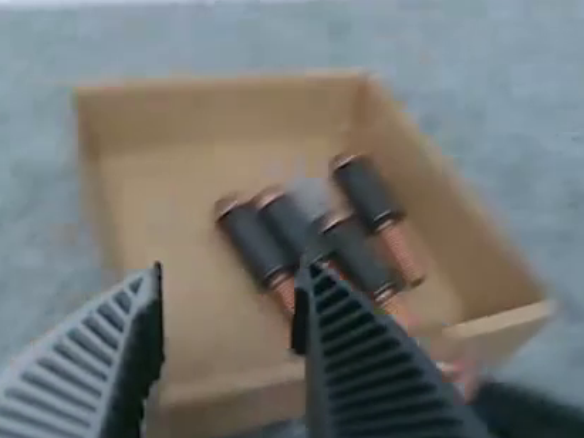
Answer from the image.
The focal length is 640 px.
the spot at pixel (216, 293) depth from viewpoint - 10.2in
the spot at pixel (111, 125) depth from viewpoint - 11.3in
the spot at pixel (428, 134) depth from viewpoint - 14.4in
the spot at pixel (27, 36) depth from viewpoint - 13.8in
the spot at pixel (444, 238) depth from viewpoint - 11.6in
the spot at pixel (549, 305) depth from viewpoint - 9.6in
